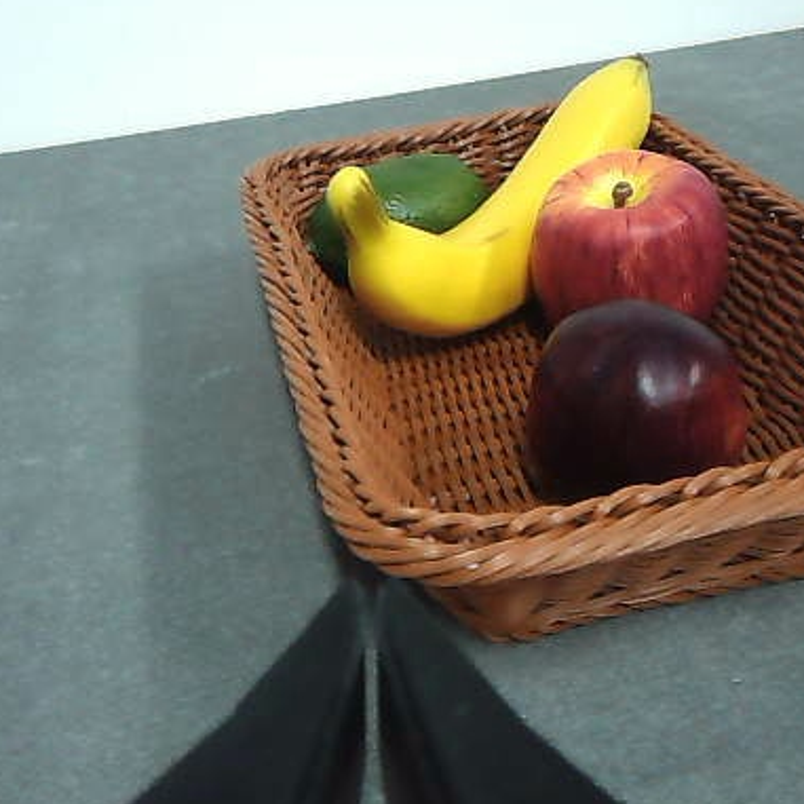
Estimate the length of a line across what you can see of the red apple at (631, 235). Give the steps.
Real size ~ 6.6 cm
Edges: (535, 238), (730, 233)
Apparent size = sqrt((730 - 535)**2 + (238 - 233)**2) = 195 px
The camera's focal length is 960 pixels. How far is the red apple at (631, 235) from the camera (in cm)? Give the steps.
Depth = focal length * real size / apparent size = 960 * 6.6 / 195 = 32.5 cm
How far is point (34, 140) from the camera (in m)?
0.695
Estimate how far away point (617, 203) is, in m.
0.338
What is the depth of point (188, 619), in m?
0.288
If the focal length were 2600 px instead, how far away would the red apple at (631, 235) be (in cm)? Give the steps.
Depth = focal length * real size / apparent size = 2600 * 6.6 / 195 = 88.0 cm
